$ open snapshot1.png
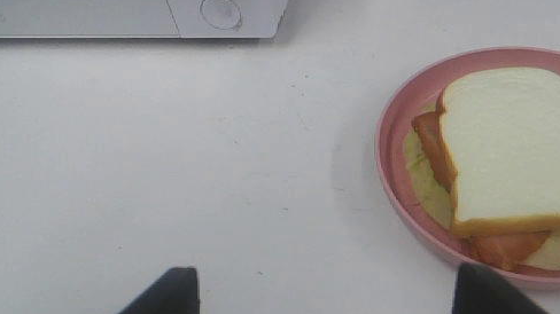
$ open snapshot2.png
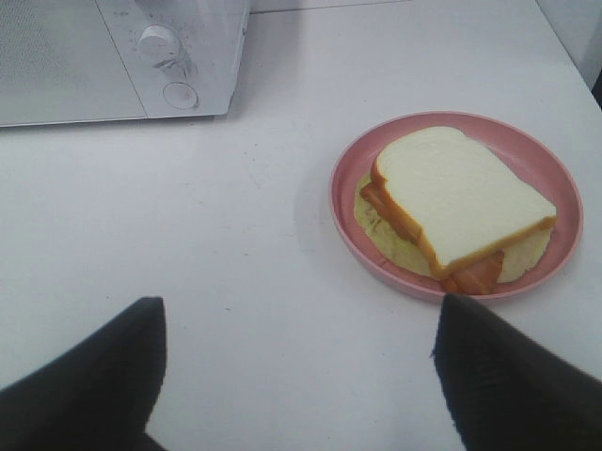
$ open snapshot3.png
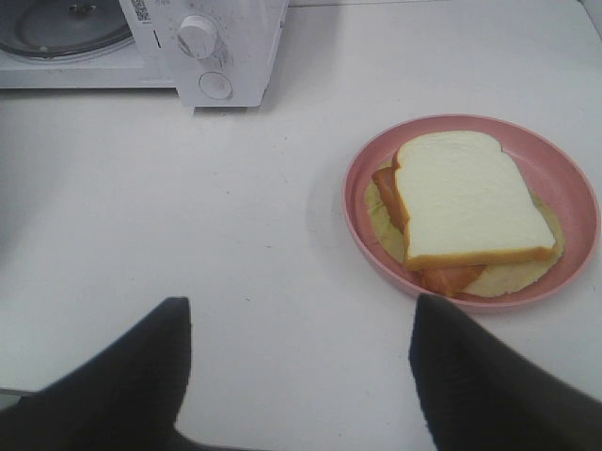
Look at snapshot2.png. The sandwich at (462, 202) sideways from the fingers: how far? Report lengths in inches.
Right by 5.2 inches.
